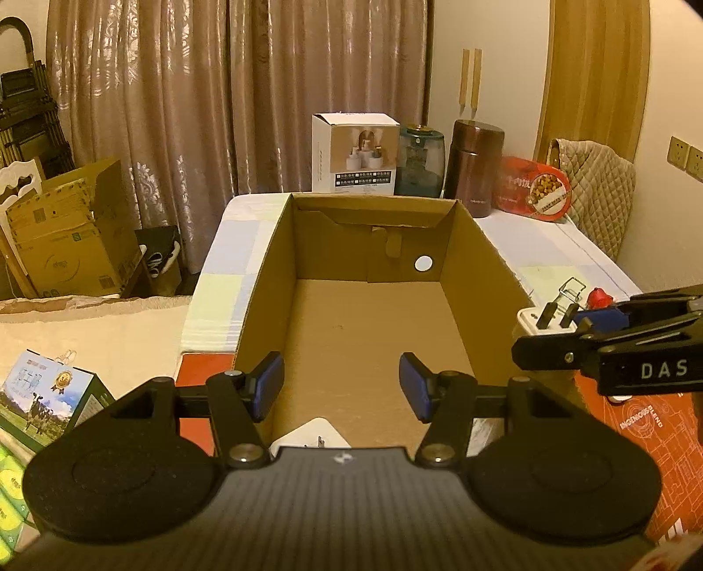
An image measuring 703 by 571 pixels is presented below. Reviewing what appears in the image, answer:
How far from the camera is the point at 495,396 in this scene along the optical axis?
0.292 ft

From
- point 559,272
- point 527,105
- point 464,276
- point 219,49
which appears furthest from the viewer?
point 219,49

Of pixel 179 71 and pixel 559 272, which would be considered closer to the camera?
pixel 559 272

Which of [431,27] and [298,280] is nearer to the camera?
[298,280]

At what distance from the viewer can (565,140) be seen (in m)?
0.648

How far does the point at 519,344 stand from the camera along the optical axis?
0.156 meters

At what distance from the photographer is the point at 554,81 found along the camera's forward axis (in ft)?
1.933

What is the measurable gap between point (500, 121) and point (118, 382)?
1.243 metres

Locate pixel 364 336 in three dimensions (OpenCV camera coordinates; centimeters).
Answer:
(2.5, 6.6, 37.4)

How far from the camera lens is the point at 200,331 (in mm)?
369

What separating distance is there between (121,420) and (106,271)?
1.050 metres

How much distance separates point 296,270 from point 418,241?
168mm

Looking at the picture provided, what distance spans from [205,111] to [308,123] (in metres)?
0.483

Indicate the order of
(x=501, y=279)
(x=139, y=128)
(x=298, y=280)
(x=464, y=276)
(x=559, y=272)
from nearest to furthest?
1. (x=501, y=279)
2. (x=464, y=276)
3. (x=298, y=280)
4. (x=559, y=272)
5. (x=139, y=128)

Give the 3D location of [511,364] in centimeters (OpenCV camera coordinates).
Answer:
(14.5, 7.4, 24.8)

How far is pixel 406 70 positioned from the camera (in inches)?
50.23

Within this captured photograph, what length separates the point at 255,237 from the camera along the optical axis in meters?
0.548

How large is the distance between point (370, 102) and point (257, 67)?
521mm

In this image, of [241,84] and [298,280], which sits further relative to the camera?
[241,84]

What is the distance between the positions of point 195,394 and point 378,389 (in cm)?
25.3

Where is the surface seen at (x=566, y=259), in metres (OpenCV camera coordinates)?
(0.432, -0.037, 0.529)

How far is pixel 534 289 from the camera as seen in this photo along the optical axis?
17.91 inches

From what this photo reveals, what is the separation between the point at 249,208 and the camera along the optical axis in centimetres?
64.0
